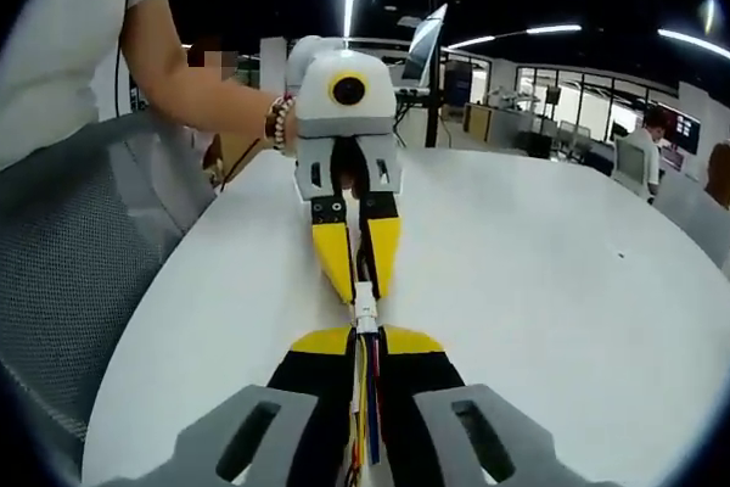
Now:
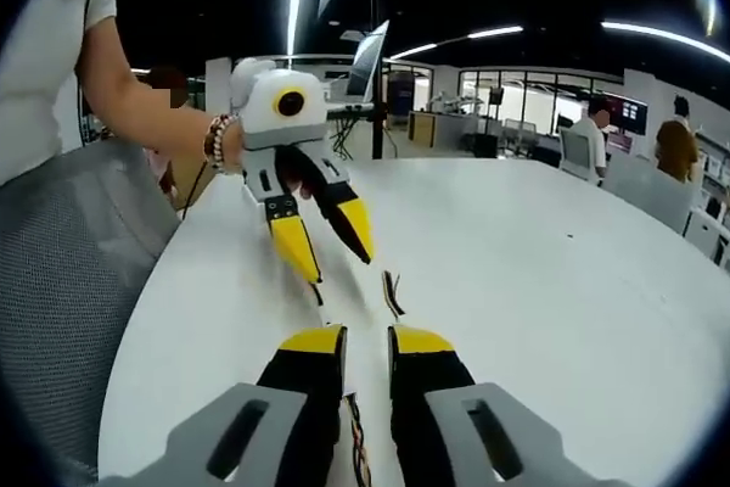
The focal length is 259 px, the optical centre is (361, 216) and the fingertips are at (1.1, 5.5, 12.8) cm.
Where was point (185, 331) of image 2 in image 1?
[201, 314]
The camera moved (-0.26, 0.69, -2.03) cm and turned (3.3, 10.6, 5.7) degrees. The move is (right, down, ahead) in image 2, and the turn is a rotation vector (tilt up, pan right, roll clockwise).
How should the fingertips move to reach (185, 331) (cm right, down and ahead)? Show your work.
In image 1: (201, 314)
Lens distortion: too large to triangulate
Depth: about 16.5 cm
Right of the camera: about -14.9 cm
Down from the camera: about 9.7 cm
From the fingertips = (right, down, depth) - fingertips = (-14.9, 9.7, 16.5) - (1.1, 5.5, 12.8) = (-16.0, 4.2, 3.7) cm
If I closed now, would that point be between the fingertips? no
